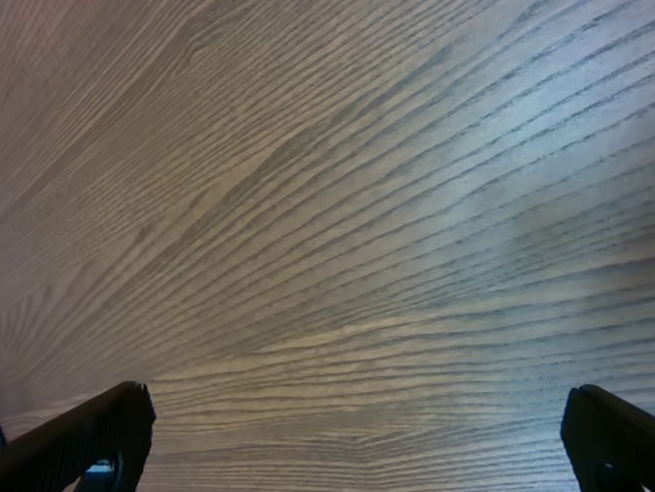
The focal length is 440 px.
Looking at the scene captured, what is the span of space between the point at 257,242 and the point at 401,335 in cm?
11.5

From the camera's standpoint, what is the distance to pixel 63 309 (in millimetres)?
463

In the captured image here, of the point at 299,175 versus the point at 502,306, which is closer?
the point at 502,306

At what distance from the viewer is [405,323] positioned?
25.5cm

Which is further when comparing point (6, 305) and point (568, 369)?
point (6, 305)

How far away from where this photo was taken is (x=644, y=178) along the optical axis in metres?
0.18

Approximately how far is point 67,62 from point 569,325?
415mm

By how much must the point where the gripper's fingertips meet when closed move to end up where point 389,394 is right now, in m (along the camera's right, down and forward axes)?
(0.032, 0.057, 0.176)

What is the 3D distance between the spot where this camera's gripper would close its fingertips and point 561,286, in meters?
0.15

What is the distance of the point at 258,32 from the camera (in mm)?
267

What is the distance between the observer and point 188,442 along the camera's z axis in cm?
39.6

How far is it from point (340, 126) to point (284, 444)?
23.3 centimetres

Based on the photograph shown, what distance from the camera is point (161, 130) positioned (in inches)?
13.02

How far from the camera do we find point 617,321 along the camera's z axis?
0.19 meters

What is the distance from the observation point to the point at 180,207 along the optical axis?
336mm

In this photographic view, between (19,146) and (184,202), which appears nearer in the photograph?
(184,202)

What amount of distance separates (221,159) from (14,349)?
424mm

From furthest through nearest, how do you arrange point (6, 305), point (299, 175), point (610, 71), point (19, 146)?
point (6, 305) → point (19, 146) → point (299, 175) → point (610, 71)

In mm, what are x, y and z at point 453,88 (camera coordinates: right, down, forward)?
(62, -77, 213)

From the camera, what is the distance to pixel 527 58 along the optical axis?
0.19 m

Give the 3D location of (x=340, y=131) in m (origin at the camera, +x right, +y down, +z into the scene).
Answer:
(0.008, -0.065, 0.251)

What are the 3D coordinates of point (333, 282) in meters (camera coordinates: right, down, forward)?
(0.004, 0.022, 0.276)

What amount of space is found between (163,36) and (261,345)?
225 mm

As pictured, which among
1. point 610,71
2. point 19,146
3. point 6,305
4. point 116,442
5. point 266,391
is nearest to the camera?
point 116,442

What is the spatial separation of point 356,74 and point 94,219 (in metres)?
0.28

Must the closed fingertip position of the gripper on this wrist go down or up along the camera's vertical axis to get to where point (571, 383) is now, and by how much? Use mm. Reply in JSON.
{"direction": "down", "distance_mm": 34}

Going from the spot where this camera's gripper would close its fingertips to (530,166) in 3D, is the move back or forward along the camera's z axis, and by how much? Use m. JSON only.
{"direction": "forward", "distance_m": 0.106}
